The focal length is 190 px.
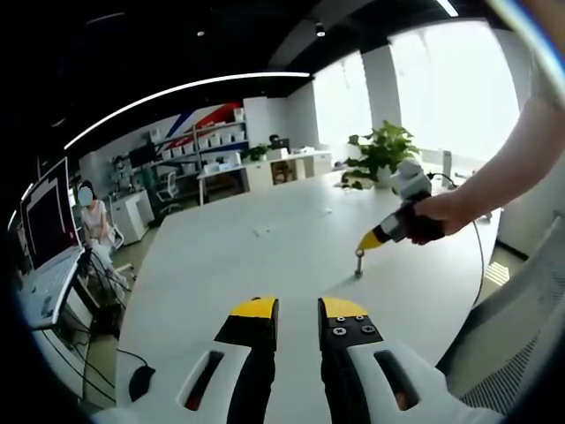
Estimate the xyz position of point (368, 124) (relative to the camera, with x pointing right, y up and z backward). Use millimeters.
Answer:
(1347, 1654, -2936)

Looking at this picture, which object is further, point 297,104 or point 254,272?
point 297,104

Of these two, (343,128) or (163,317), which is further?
(343,128)

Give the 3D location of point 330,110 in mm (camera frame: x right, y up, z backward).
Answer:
(824, 2408, -3764)

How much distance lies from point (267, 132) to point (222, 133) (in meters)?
1.415

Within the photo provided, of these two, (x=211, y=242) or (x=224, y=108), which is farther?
(x=224, y=108)

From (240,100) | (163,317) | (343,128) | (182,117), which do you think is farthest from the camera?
(240,100)

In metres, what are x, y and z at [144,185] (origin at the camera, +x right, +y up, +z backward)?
(-3.089, 0.629, -2.880)

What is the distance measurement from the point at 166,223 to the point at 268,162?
2501mm

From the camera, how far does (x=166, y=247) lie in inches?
23.14

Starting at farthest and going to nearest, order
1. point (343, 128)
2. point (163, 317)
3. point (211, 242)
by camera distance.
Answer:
1. point (343, 128)
2. point (211, 242)
3. point (163, 317)

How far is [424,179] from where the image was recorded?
0.857 feet

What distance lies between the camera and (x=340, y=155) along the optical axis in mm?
3955

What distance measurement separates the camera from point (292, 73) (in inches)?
137.39

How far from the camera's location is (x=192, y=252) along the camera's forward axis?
1.787 ft

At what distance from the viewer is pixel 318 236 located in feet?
1.822

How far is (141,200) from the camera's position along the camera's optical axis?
283.8cm

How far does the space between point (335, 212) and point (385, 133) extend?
56.7cm

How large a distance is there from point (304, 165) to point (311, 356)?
151.27 inches

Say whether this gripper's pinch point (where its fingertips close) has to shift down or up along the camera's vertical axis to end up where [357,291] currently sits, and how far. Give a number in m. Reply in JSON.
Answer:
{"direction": "down", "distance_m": 0.098}

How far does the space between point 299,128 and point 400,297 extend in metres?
5.665

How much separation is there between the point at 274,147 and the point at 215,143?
88.50 inches

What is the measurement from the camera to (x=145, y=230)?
9.372 feet

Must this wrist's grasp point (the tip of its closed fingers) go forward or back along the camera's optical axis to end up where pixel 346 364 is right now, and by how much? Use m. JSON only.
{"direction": "back", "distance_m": 0.071}

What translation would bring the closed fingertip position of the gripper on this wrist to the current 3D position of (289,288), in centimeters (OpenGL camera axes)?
(-0.9, -10.1, -24.5)

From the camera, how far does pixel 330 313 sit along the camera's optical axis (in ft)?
0.306

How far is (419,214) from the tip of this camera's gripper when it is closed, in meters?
0.255
